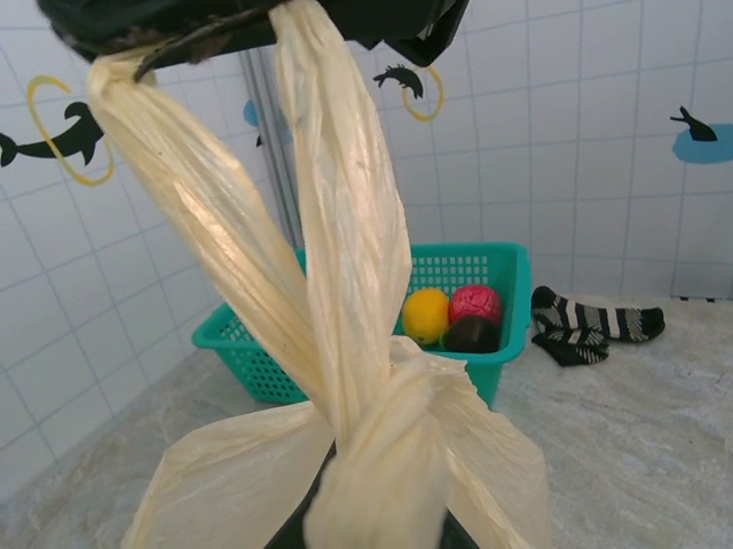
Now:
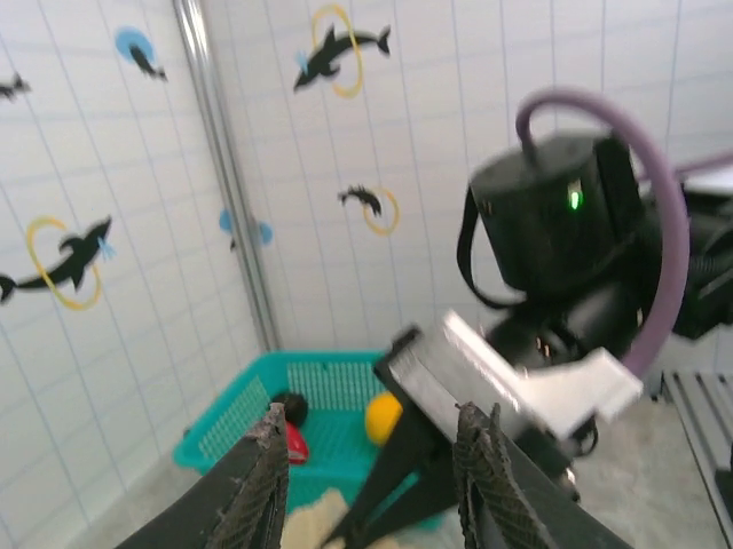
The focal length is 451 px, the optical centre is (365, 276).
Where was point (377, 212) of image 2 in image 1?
[418, 94]
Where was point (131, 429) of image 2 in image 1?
[153, 323]
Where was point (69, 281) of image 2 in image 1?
[78, 154]
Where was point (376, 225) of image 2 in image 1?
[417, 112]
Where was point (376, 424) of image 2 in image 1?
[415, 318]
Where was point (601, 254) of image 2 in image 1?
out of view
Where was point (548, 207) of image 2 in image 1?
moved
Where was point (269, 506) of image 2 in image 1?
on the gripper
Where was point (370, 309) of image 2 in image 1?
[408, 211]
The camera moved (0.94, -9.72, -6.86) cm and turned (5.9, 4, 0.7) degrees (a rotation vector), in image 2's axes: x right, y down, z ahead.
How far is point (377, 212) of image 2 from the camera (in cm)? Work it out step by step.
In image 1: (418, 94)
Lens distortion: small
Without the rotation = (418, 94) rotated by (-5.9, -4, -0.7) degrees = (383, 146)
Shift in y = 146 - 212 = -66 px
Pixels from centre = 146 - 276 = -130 px
Depth = (focal length * move down - pixels from centre * move ahead) / shift = (451 * (-9.72) - (-130) * (-6.86)) / (-66) = (-4383.72 - 891.8) / (-66) = -5275.52 / (-66) = 79.9 cm
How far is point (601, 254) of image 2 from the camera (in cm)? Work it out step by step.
In image 1: out of view, so can't triangulate
Depth by eye: about 20.9 cm
